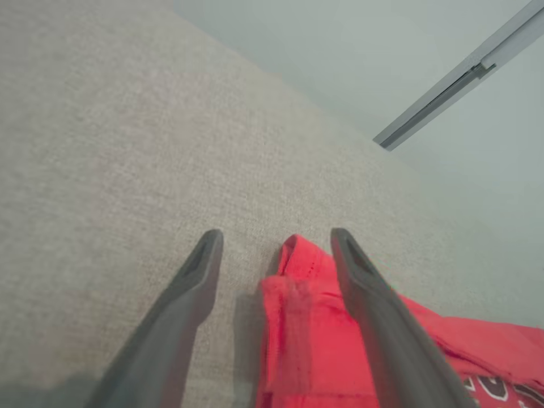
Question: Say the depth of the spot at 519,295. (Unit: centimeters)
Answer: 34.4 cm.

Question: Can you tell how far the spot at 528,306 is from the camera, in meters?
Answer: 0.346 m.

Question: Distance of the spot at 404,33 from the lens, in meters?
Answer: 0.502 m.

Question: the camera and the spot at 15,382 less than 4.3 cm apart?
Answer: No.

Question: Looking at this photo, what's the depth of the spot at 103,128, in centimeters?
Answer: 14.5 cm.

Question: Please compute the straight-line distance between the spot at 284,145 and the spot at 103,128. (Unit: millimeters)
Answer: 125 mm.

